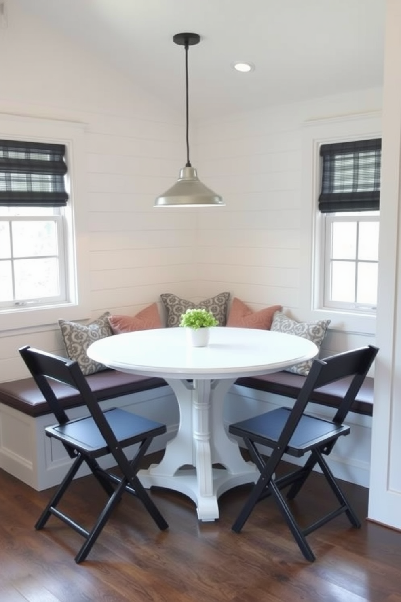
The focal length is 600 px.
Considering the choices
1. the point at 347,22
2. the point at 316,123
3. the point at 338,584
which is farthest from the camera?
the point at 316,123

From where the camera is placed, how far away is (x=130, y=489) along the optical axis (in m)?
2.98

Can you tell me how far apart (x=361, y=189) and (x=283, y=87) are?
0.90m

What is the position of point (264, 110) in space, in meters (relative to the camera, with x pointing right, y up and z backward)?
(0.48, 1.43, -4.48)

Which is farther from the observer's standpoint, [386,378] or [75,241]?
[75,241]

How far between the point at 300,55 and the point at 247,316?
6.05 ft

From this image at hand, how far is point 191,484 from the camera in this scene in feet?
10.8

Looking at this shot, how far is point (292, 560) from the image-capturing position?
2.71 m

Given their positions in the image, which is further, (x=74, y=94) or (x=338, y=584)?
(x=74, y=94)

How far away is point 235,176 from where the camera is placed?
4746 millimetres

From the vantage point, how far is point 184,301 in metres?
4.79

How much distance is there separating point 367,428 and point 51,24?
10.6ft

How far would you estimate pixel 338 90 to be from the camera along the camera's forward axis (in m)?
3.98

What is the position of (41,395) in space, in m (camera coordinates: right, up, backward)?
(-0.95, -0.56, -3.53)

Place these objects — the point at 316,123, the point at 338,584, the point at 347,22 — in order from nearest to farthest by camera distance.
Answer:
the point at 338,584, the point at 347,22, the point at 316,123

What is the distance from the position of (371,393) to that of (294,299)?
1.10 meters

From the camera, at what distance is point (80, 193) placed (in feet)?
13.8

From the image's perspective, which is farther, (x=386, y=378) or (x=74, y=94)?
(x=74, y=94)

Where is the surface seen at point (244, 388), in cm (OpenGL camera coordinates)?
(30, -59, -401)

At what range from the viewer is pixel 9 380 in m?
3.93

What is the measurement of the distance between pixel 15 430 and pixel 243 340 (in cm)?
149

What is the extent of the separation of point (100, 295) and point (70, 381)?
1.74 meters

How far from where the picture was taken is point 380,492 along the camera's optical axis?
3.01m
